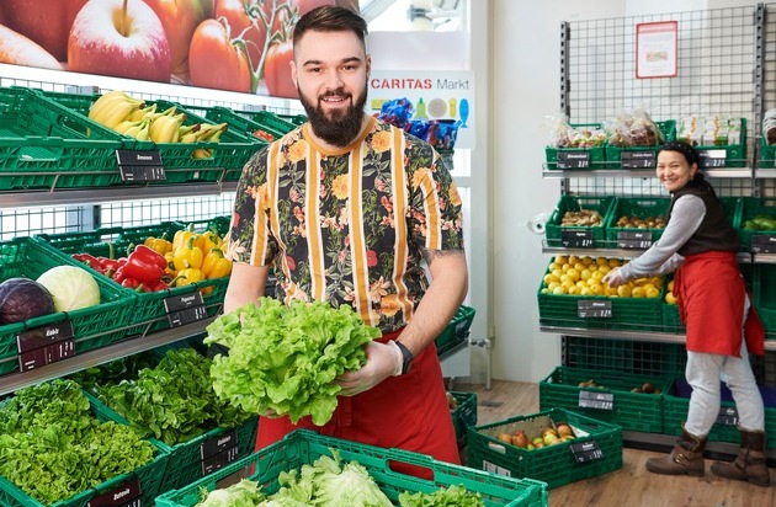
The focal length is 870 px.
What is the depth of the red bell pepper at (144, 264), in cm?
313.3
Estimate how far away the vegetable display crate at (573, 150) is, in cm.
552.3
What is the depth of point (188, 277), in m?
3.266
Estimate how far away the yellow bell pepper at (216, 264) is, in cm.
337.7
